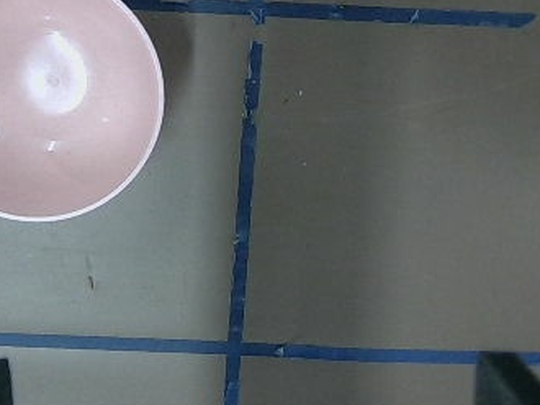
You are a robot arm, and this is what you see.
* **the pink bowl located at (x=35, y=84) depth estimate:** 0.50 meters.
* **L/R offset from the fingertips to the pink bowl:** 0.11 meters to the left.
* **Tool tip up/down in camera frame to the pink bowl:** Up.
